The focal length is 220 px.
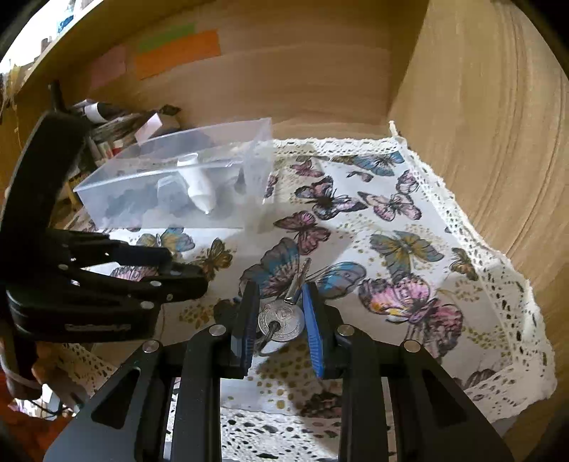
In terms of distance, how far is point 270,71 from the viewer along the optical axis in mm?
318

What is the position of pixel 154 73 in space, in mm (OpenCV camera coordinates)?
(-262, -342, 309)

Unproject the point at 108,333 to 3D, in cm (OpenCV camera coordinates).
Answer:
(-7.7, 4.4, 6.9)

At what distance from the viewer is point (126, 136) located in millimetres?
321

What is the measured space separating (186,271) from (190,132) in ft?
0.754

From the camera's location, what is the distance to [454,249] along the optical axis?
159mm

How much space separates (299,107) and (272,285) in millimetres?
347

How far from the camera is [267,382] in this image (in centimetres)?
10.6

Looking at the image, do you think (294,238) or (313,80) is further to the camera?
(313,80)

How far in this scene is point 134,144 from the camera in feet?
0.981

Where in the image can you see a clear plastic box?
(171, 206)

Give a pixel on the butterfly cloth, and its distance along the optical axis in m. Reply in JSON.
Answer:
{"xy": [409, 227], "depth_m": 0.197}

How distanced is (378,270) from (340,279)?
31 millimetres

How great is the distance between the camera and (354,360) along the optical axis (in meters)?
0.060

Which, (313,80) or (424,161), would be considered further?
(313,80)

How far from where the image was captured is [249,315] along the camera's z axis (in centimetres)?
8.7

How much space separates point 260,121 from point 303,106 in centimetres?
13.9

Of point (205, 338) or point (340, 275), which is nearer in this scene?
point (205, 338)

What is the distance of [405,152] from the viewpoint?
0.260m
